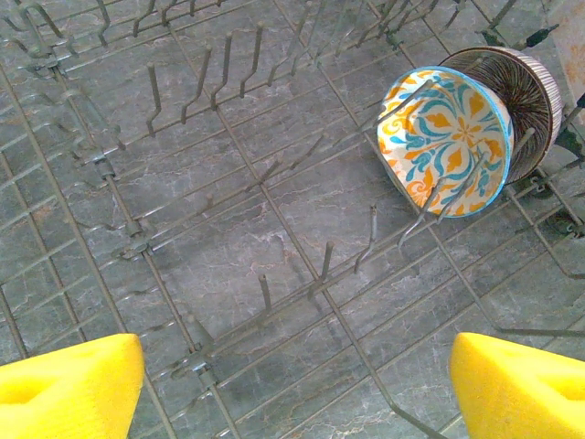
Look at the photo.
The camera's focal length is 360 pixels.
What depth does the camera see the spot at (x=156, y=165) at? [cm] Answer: 33.8 centimetres
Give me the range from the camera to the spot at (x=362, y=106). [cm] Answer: 38.1 centimetres
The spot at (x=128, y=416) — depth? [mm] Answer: 87 millimetres
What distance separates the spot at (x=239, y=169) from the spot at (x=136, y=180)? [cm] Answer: 9.6 centimetres
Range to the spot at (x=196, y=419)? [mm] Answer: 281 millimetres
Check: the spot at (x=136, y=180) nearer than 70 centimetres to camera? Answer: Yes
